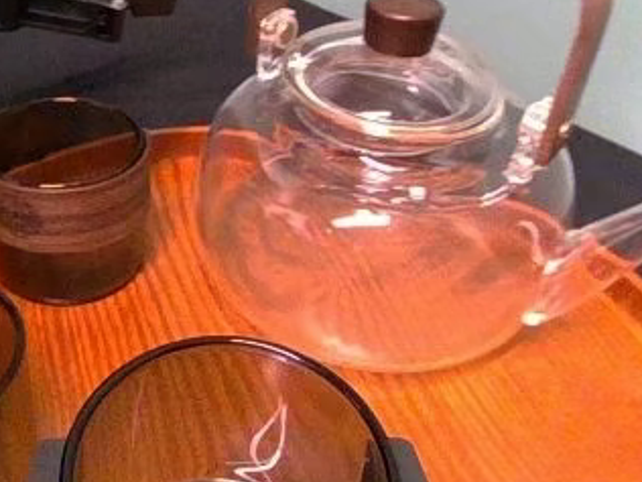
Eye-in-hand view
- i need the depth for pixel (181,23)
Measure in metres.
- 0.559 metres.
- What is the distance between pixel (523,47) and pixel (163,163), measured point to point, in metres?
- 0.238 metres.
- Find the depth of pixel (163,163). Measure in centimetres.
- 40.7 centimetres.
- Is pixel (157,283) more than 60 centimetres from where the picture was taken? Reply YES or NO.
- NO.
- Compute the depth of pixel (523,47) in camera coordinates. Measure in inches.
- 20.0 inches.
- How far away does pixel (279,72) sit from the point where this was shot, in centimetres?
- 30.1 centimetres.
